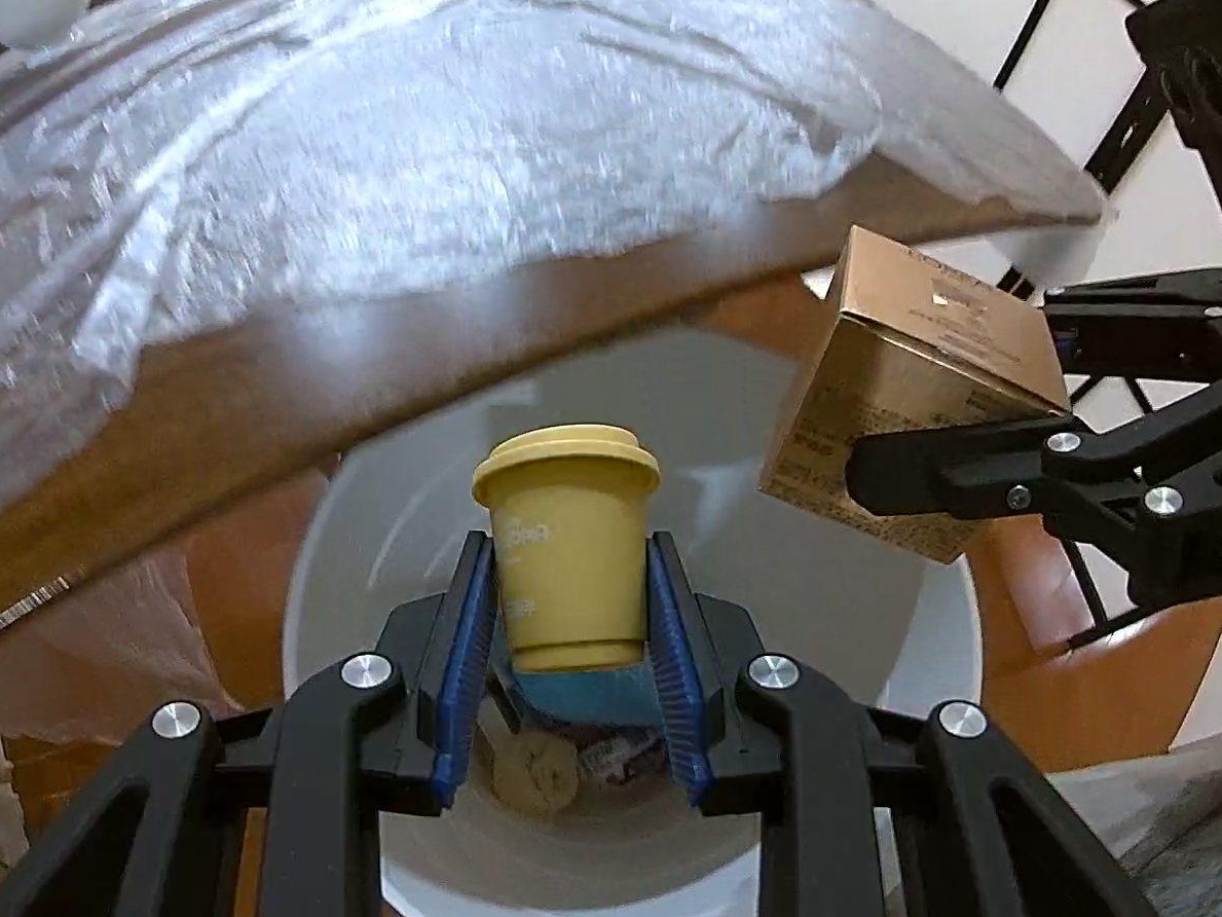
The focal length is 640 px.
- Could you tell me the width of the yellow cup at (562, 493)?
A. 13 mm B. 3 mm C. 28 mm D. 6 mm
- C
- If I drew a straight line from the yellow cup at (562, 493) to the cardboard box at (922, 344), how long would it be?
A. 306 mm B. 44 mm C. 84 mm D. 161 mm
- C
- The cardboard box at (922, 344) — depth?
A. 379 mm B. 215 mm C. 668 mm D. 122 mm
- D
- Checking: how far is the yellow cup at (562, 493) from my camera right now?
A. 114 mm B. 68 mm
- A
